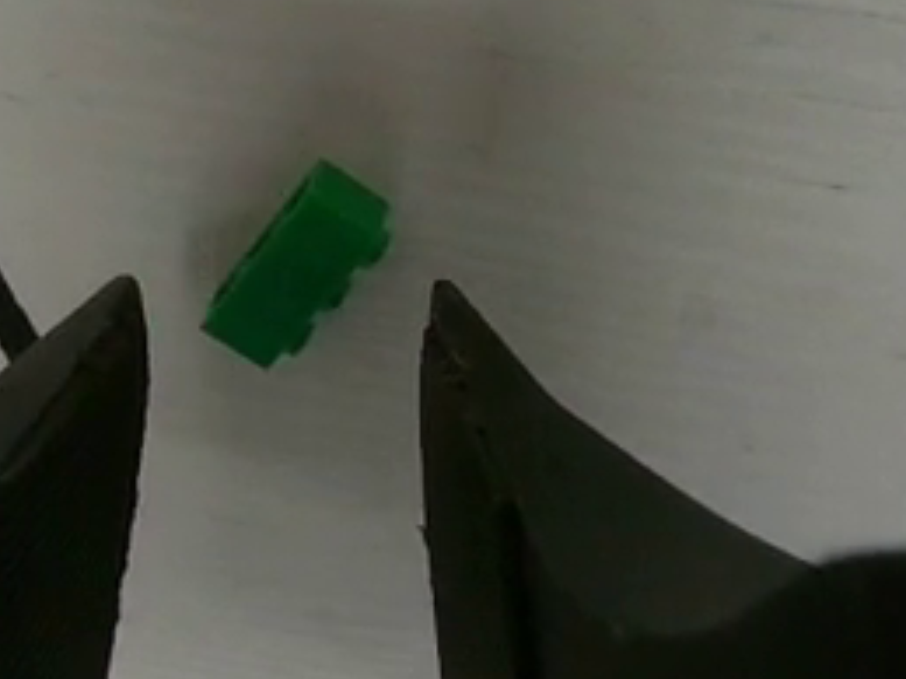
Question: Does the green lego at (327,236) stretch wider than 1 inch? Reply YES or NO.
Answer: NO

Question: If I'm looking through this camera, how far away is the green lego at (327,236)? [inches]
Answer: approx. 6.0 inches

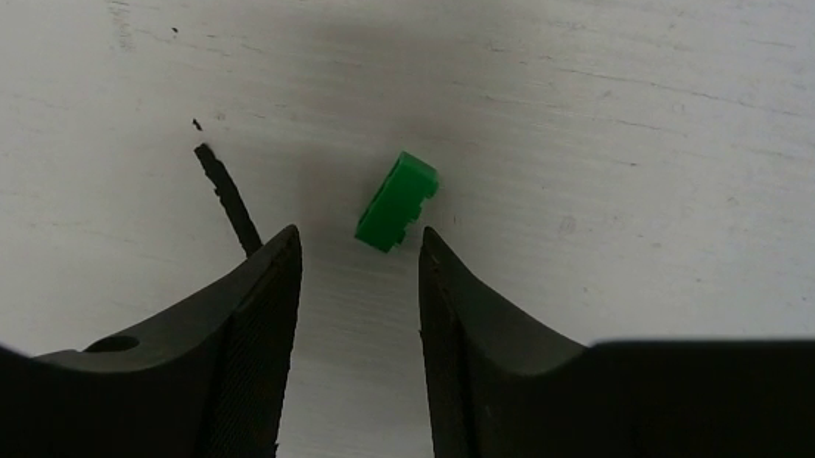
Question: If I'm looking through this camera, how far away is the green lego at (410,183)? [inches]
Answer: approx. 5.5 inches

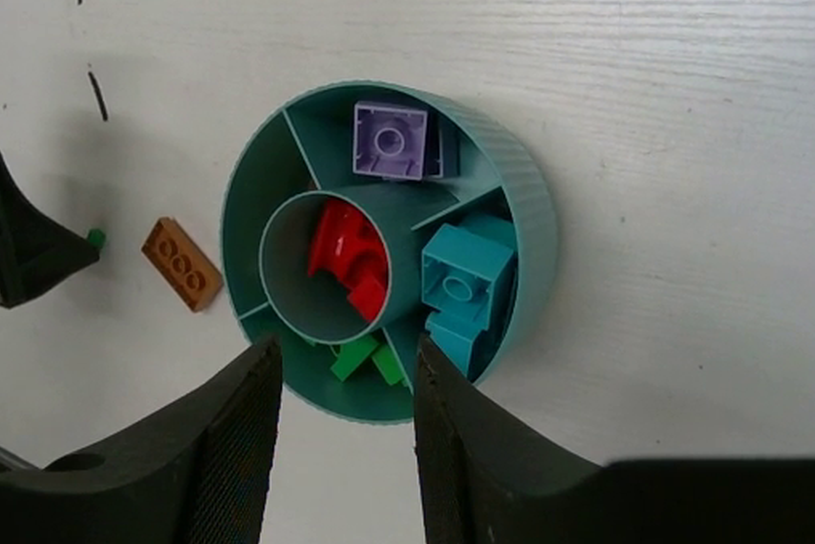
Question: If I'm looking through this camera, how far away is the purple brick at (392,132)? [inches]
Answer: approx. 11.2 inches

